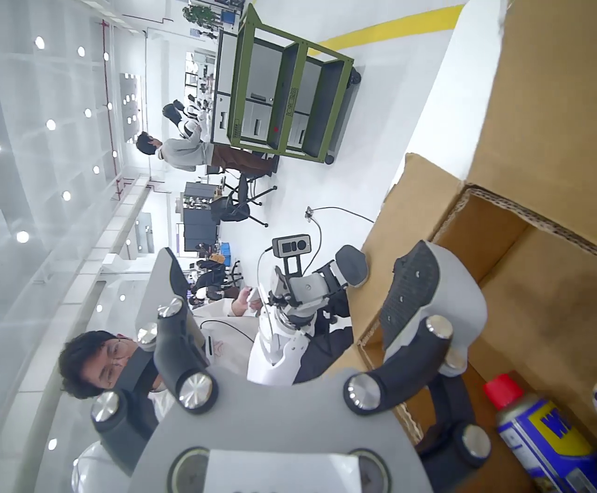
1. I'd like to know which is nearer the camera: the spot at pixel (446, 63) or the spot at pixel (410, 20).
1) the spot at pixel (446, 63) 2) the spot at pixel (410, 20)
1)
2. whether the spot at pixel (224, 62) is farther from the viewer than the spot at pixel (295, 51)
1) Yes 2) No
1)
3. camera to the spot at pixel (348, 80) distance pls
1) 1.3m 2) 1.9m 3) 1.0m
1)
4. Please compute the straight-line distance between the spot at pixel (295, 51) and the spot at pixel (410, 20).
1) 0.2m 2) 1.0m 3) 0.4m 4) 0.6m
4)
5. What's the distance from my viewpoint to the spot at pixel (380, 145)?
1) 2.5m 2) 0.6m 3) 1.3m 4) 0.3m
3)
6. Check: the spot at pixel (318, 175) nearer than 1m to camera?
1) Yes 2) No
2)
